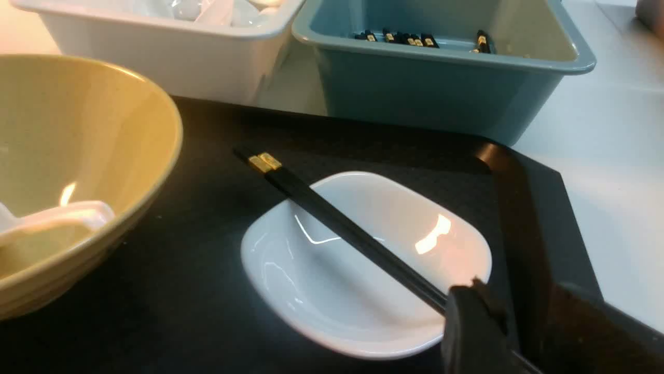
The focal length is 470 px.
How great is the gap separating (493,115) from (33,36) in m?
0.482

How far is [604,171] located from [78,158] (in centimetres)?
39.0

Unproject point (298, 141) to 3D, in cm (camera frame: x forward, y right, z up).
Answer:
(37.8, -2.7, 4.1)

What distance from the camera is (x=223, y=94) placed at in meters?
0.407

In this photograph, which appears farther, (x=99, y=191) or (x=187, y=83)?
(x=187, y=83)

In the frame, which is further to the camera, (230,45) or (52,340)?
(230,45)

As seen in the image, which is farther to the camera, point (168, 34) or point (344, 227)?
point (168, 34)

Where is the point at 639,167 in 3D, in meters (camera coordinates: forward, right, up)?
(0.384, 0.251, 0.020)

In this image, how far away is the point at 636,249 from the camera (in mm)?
314

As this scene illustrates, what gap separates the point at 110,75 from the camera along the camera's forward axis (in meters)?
0.297

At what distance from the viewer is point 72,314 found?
0.251 metres

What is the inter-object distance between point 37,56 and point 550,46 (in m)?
0.384

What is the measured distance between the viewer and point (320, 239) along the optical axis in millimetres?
280

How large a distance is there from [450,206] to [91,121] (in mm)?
246

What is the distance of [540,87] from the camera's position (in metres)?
0.348

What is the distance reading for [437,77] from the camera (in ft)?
1.143

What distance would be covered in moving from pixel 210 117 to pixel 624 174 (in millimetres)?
338

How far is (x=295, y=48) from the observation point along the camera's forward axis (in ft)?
1.711

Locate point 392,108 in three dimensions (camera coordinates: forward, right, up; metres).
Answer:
(0.382, 0.049, 0.068)

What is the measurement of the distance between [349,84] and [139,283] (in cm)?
20.9

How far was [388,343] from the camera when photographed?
0.216 m
